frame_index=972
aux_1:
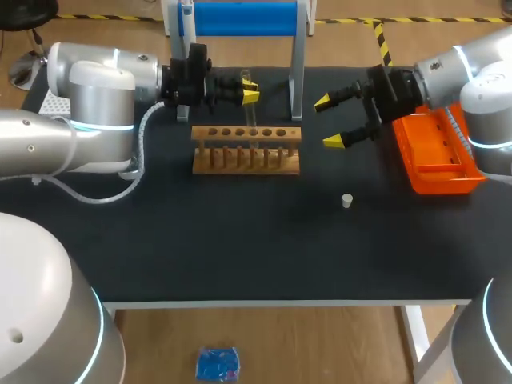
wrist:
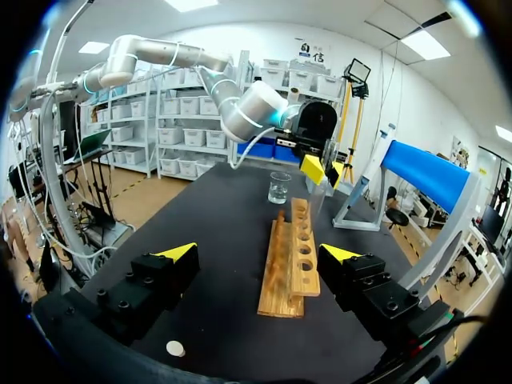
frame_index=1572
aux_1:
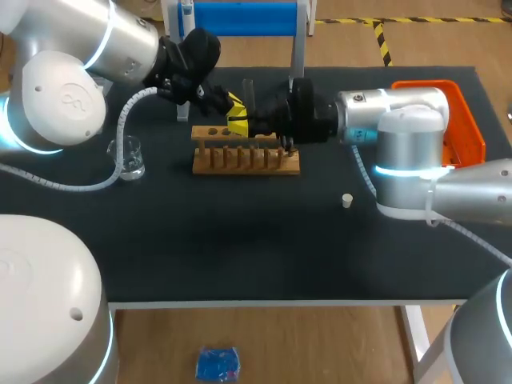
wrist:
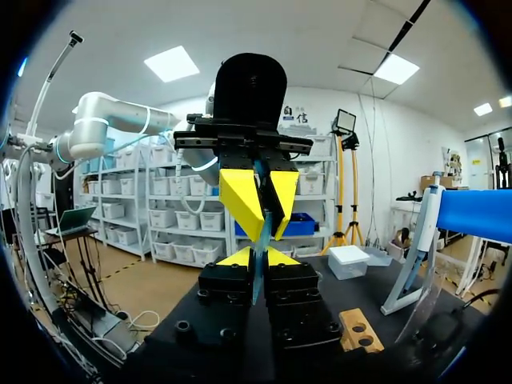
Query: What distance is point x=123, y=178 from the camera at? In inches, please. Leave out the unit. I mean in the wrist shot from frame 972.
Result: 83.1
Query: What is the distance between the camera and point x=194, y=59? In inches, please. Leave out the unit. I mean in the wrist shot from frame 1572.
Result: 61.7
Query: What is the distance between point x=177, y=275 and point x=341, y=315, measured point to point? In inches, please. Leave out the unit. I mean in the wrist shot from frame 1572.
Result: 81.1
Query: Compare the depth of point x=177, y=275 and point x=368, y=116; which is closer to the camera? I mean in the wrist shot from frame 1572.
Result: point x=177, y=275
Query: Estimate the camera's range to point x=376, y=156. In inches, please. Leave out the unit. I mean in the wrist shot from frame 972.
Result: 12.1
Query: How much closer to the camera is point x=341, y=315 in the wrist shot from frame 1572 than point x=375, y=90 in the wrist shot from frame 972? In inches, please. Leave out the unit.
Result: 63.3
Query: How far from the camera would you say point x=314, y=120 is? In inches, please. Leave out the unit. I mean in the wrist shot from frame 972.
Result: 10.4
